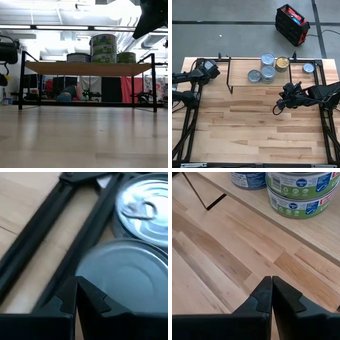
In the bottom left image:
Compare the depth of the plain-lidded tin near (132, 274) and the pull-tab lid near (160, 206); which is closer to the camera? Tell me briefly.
That would be the plain-lidded tin.
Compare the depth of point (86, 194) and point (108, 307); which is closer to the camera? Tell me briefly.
That would be point (108, 307).
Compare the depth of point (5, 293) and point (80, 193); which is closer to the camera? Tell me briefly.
That would be point (5, 293).
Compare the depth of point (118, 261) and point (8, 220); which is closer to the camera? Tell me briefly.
That would be point (118, 261).
